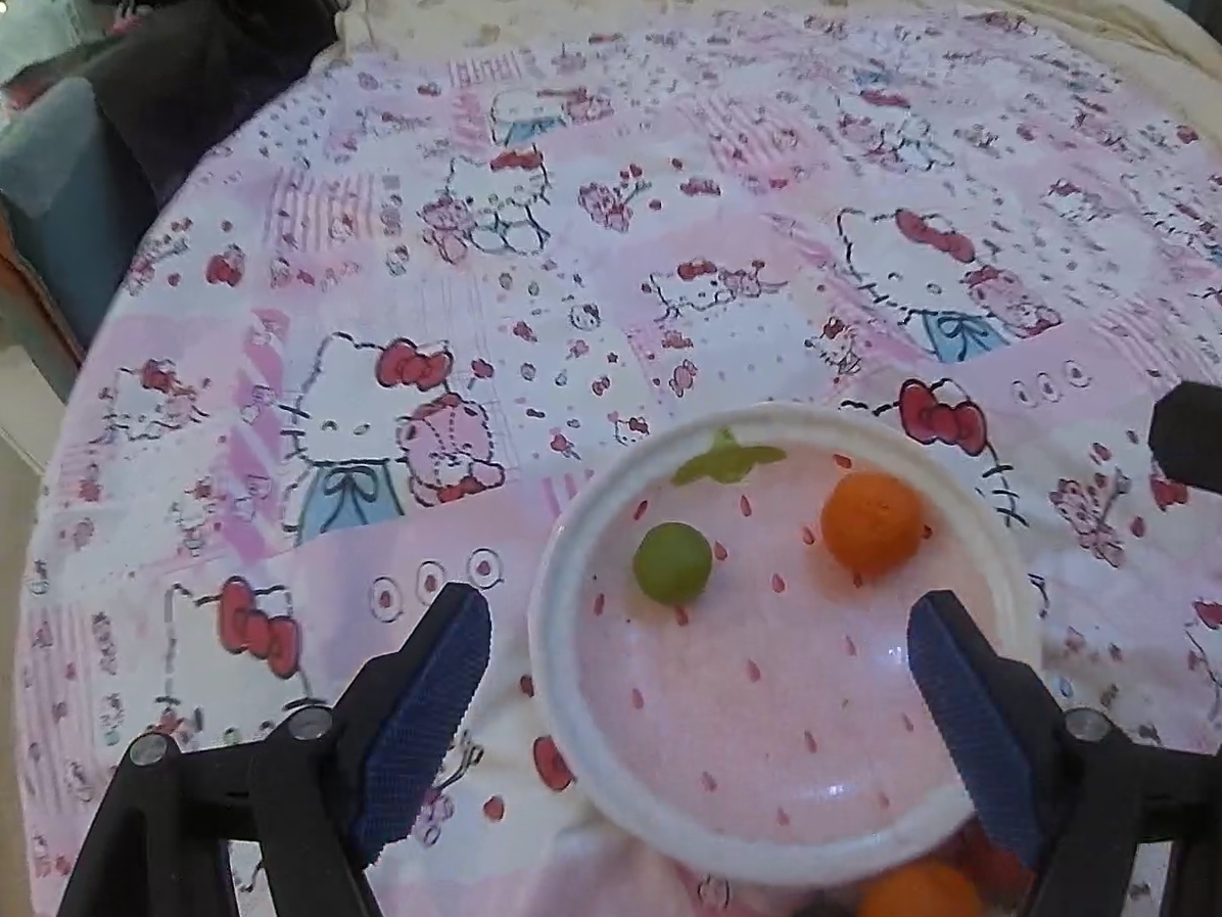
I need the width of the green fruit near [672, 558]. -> Roughly 3.0cm.
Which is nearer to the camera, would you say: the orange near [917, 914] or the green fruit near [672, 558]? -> The orange, by the look of it.
